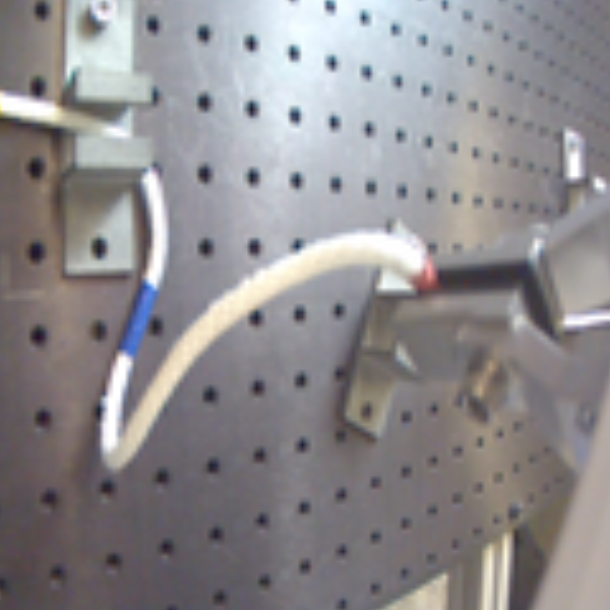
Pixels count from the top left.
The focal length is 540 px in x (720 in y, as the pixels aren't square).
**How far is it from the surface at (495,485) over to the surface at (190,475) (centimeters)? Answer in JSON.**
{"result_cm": 23.8}

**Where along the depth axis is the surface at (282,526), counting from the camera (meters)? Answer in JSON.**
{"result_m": 0.256}

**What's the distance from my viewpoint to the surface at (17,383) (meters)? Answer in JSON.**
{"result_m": 0.184}

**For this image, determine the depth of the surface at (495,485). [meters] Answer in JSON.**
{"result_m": 0.365}

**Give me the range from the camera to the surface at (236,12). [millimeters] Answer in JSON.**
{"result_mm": 238}

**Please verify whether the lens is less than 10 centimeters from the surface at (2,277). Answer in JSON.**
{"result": false}

